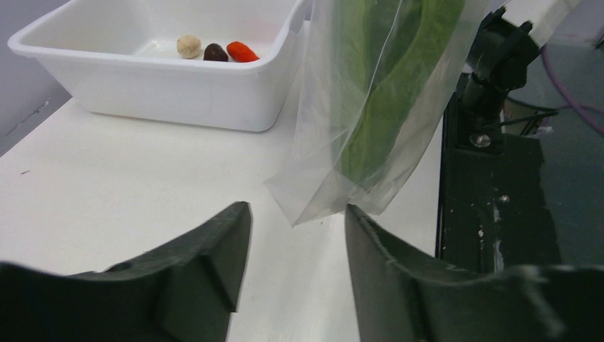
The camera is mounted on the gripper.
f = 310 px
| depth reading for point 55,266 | 15.2 inches. |
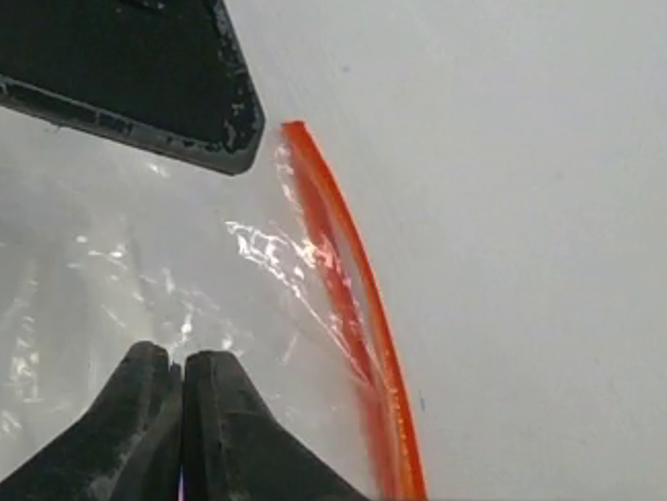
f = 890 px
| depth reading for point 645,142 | 17.2 inches. |
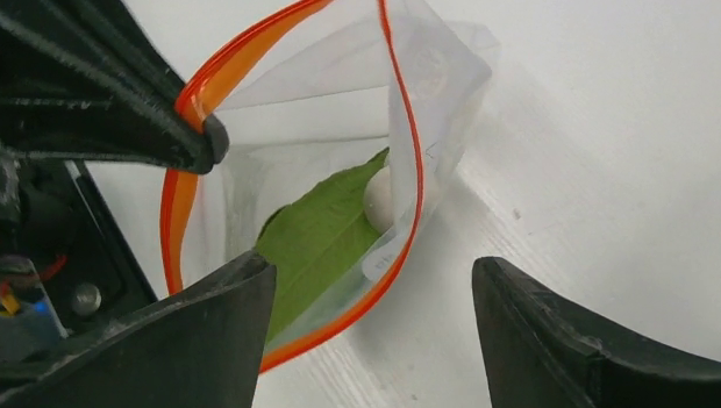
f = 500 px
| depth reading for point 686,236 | 14.8 inches. |
